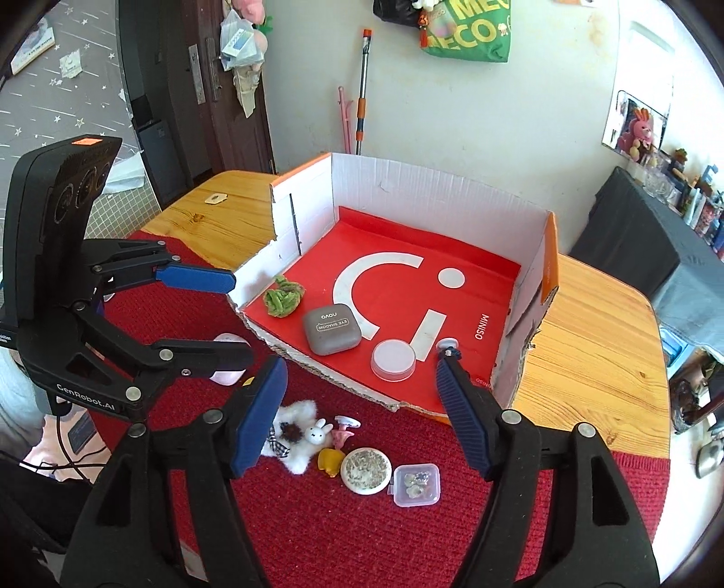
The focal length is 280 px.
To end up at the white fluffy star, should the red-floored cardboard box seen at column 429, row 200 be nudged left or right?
Left.

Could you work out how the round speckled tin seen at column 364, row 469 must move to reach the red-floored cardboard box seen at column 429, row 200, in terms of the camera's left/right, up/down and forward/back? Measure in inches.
Right: 3 inches, up: 9 inches and forward: 6 inches.

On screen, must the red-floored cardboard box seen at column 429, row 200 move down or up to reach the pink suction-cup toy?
Down.

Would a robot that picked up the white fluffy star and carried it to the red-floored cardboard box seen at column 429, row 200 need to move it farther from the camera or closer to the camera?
Farther.

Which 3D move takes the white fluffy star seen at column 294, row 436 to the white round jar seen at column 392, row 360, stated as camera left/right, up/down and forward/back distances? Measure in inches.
Right: 3 inches, up: 2 inches and forward: 2 inches.

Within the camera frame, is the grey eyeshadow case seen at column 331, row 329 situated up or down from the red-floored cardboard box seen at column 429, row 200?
Down.

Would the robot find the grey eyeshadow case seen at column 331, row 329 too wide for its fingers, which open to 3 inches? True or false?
False.

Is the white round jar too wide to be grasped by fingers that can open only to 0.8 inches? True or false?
True.

